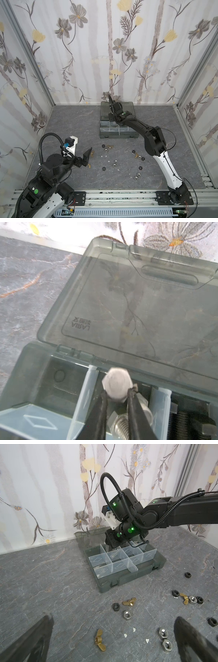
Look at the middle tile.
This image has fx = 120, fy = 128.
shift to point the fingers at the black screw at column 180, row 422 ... 0.070 meters to the right, then 0.057 meters down
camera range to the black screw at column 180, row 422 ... 0.131 meters
